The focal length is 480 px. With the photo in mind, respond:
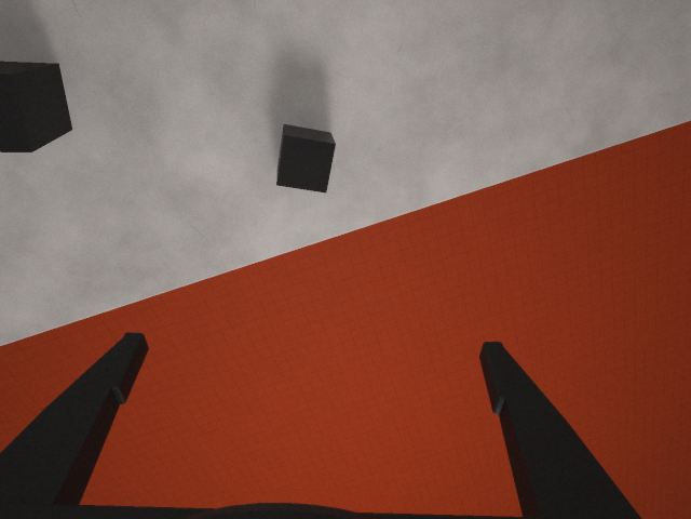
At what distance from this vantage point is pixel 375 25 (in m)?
0.293

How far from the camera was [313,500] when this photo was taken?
1.595 metres

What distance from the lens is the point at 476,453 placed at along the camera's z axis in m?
1.586

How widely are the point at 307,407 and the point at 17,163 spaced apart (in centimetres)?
121.0

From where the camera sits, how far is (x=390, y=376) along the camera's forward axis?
1.390m

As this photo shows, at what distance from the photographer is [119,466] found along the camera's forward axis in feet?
4.674

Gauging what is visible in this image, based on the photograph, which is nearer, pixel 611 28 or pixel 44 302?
pixel 611 28

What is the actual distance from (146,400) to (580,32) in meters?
1.347

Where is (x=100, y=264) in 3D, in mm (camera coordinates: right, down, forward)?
(-175, 3, 343)

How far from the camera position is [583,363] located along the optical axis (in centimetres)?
145.7

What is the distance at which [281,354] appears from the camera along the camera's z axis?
130.7cm

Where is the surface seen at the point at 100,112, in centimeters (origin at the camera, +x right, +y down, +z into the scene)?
(-15.2, -9.1, 29.8)

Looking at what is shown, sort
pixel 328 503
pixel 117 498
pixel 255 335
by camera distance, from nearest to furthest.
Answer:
pixel 255 335
pixel 117 498
pixel 328 503

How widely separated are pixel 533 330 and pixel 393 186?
117.8 cm

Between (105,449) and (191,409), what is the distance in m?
0.290

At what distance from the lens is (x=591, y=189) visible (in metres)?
1.190

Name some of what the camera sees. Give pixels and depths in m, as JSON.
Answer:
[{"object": "block", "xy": [305, 158], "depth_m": 0.293}]

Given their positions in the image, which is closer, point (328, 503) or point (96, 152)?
point (96, 152)
